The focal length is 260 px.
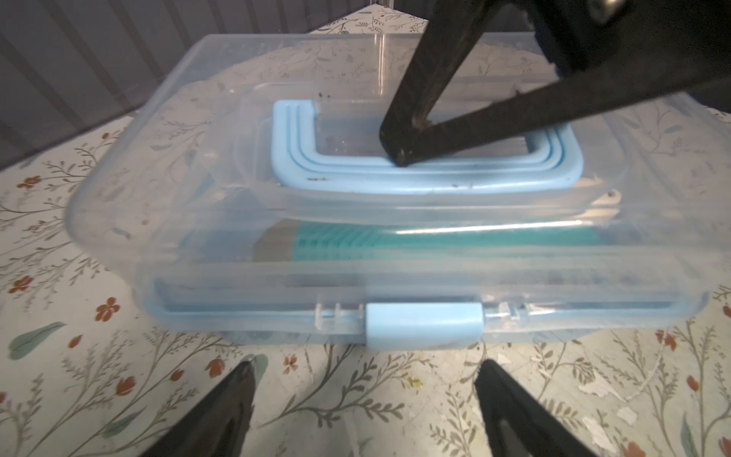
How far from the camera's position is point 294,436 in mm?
152

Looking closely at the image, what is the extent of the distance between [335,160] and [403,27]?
1.606 ft

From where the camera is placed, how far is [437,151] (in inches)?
3.44

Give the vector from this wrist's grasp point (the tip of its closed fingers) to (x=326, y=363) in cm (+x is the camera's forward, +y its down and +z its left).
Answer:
(7.9, 3.4, 2.6)

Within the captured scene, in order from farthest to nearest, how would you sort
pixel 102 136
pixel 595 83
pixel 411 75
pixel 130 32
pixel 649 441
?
pixel 130 32 → pixel 102 136 → pixel 649 441 → pixel 411 75 → pixel 595 83

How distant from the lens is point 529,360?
0.173 m

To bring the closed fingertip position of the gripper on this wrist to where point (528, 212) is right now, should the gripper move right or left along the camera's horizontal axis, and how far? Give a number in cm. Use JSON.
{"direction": "right", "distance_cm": 6.1}

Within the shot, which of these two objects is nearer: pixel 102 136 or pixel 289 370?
pixel 289 370

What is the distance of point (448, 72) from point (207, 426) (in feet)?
0.389

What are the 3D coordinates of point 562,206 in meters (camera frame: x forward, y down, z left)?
(0.096, -0.008, -0.073)

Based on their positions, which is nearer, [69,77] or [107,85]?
[69,77]

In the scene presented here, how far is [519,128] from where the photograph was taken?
0.237 ft

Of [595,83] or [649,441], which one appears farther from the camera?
[649,441]

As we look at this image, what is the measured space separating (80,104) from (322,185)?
436mm

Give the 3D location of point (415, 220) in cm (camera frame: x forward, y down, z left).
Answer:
(9.6, -0.3, -1.8)

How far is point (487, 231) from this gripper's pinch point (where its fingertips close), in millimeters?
69

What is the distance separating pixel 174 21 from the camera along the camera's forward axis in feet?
1.150

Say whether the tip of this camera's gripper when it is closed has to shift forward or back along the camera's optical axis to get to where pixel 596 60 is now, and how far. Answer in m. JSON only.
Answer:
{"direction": "back", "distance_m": 0.032}

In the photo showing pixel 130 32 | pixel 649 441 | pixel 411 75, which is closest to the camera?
pixel 411 75

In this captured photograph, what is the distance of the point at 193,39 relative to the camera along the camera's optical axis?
377 millimetres

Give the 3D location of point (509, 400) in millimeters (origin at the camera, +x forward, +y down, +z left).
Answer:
(74, 47, -42)

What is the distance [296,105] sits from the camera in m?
0.117

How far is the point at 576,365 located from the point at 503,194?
0.502 ft

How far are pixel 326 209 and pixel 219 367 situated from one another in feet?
0.481

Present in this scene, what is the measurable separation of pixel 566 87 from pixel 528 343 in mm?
169

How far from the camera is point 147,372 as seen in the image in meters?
0.170

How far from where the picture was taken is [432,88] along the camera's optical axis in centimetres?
8.3
